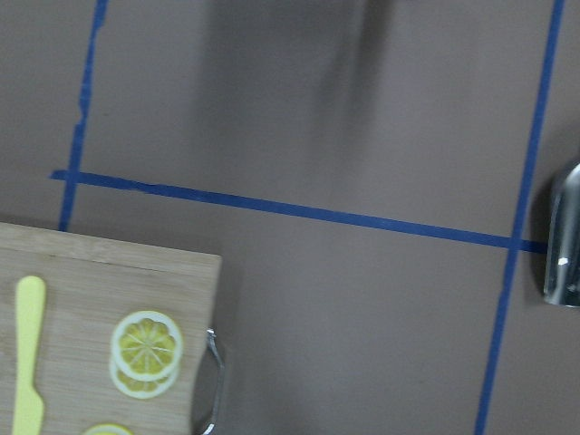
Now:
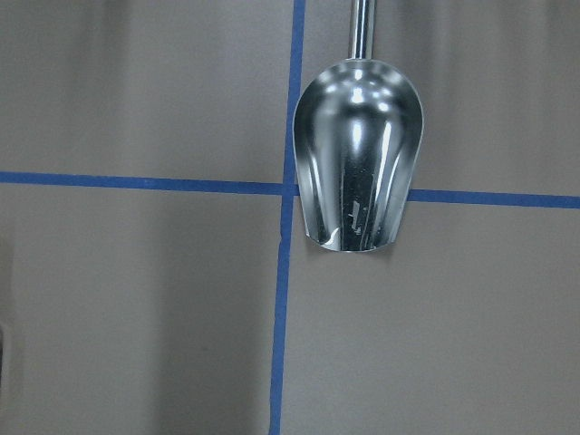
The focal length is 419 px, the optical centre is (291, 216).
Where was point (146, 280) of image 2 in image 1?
[373, 315]
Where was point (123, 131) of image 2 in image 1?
[364, 171]
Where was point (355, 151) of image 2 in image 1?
out of view
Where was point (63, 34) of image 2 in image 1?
[312, 66]
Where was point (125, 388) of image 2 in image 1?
[344, 413]
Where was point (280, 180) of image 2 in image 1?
[509, 235]
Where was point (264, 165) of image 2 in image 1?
[494, 218]
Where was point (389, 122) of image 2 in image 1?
out of view
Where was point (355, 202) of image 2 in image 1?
out of view
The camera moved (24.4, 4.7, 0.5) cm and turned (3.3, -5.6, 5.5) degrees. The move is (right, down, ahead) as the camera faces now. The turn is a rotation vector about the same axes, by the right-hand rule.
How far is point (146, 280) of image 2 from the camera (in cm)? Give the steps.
In image 1: (373, 315)
Lens distortion: small
With the camera's turn undone = (373, 315) rotated by (-3.3, 5.6, -5.5) degrees = (429, 333)
Shift in x = 429 − 146 = 283 px
Pixels from centre = 429 − 291 = 138 px
Depth = (focal length × move right − pixels from centre × move ahead) / shift = (419 × 24.4 − 138 × 0.5) / 283 = (10223.6 − 69) / 283 = 10154.6 / 283 = 35.9 cm
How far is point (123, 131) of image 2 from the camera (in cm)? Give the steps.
In image 1: (364, 171)
Lens distortion: small
With the camera's turn undone = (364, 171) rotated by (-3.3, 5.6, -5.5) degrees = (403, 186)
Shift in x = 403 − 123 = 280 px
Pixels from centre = 403 − 291 = 112 px
Depth = (focal length × move right − pixels from centre × move ahead) / shift = (419 × 24.4 − 112 × 0.5) / 280 = (10223.6 − 56) / 280 = 10167.6 / 280 = 36.3 cm
